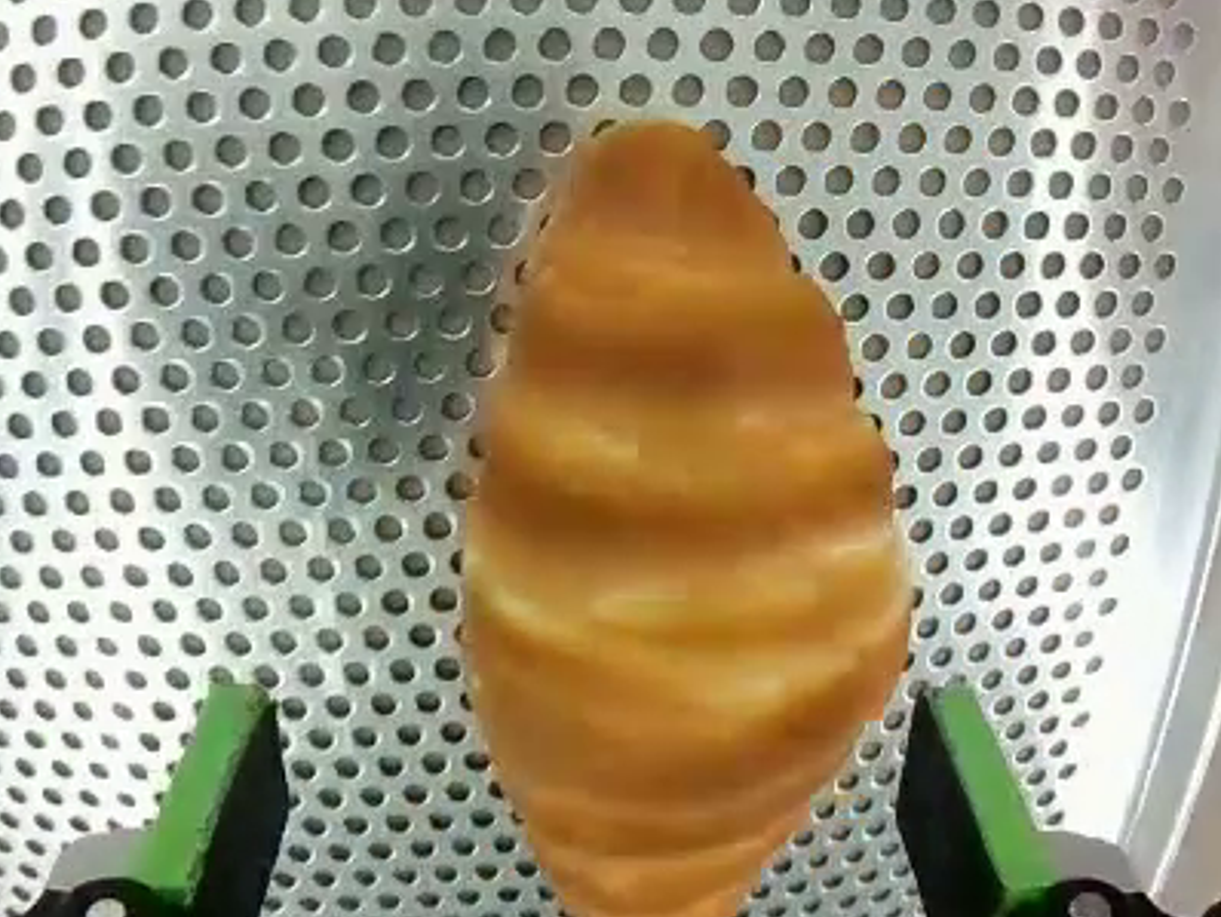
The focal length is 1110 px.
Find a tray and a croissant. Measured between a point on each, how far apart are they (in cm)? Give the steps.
Tray: at (69, 253), depth ~ 15.9 cm
Croissant: at (685, 532), depth ~ 14.1 cm
Difference across the image ~ 10.2 cm
Depth difference = 15.9 - 14.1 = 1.8 cm
Straight-line distance = sqrt(difference across the image**2 + depth difference**2) = sqrt(10.2**2 + 1.8**2) = 10.4 cm
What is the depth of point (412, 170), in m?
0.162
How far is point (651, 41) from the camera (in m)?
0.162
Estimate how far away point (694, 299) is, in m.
0.142
